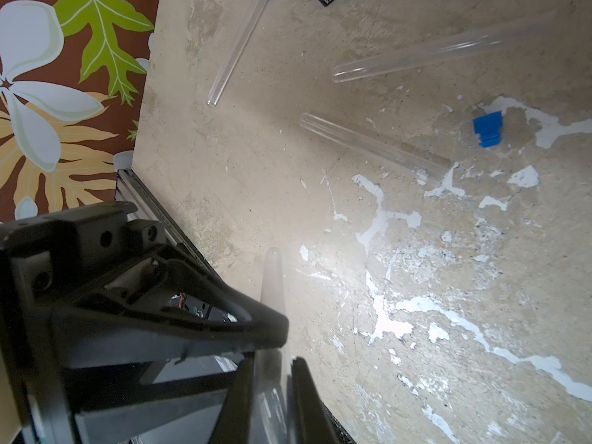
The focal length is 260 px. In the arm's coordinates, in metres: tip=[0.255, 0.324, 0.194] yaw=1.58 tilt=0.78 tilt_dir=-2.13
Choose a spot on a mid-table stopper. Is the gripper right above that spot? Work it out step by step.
Mid-table stopper: at (487, 129)
Spot straight below the gripper: (397, 277)
Gap right in the picture ≈ 0.057 m
Gap up in the picture ≈ 0.109 m
Picture right, in the arm's axes = (cos(yaw), sin(yaw)) = (cos(1.58), sin(1.58)) = (-0.009, 1.000)
Picture up, in the arm's axes = (-sin(yaw), cos(yaw)) = (-1.000, -0.009)
Move = gap right × picture right + gap up × picture up = 0.057 × (-0.009, 1.000) + 0.109 × (-1.000, -0.009) = (-0.110, 0.056) m
Target = tip + move = (0.255, 0.324) + (-0.110, 0.056) = (0.145, 0.380) m
Length of the move = √((-0.110)² + 0.056²) = 0.123 m
Lined up (within 0.02 m)? 0.123 ≥ 0.02, so no
